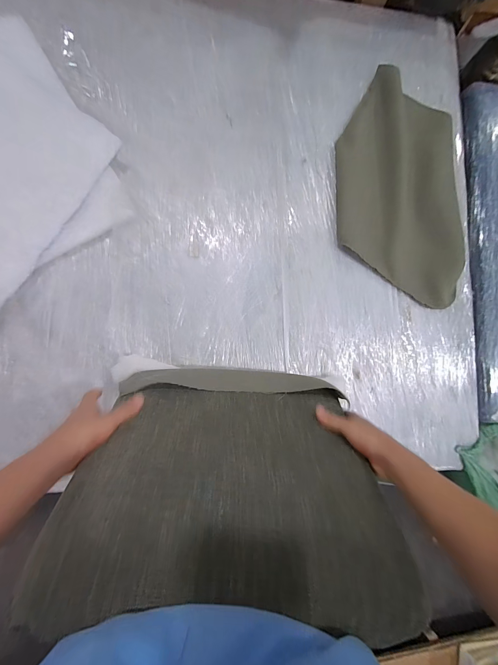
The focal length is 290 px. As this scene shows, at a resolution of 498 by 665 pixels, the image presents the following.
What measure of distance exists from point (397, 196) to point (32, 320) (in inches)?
34.23

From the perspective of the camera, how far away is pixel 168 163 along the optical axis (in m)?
0.654

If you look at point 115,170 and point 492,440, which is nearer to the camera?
point 115,170

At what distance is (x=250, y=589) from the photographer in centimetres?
28.3

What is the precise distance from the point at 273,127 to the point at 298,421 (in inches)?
26.61

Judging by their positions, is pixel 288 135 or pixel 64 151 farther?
pixel 288 135

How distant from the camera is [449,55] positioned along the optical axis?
782 millimetres

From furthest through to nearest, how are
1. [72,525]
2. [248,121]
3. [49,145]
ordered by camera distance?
[248,121], [49,145], [72,525]

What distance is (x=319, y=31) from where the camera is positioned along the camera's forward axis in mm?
714

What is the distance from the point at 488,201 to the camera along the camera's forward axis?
744 millimetres

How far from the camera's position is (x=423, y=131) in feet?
2.397

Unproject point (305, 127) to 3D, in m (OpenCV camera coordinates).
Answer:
(0.137, -0.500, 0.701)

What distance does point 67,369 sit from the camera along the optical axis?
1.961 ft

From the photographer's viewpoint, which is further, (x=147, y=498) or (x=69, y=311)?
(x=69, y=311)

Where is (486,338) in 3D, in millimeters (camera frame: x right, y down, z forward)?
(596, 14, 719)

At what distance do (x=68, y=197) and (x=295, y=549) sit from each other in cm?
71.5

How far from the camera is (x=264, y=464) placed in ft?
1.360

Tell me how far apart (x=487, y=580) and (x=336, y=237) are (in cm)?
62.4

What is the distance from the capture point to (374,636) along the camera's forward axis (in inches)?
11.00

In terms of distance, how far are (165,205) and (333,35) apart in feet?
2.004

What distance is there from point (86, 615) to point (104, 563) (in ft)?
0.119

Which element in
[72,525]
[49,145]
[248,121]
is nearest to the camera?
[72,525]

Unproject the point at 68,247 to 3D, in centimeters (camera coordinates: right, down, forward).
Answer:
(-38.1, -17.9, 60.6)
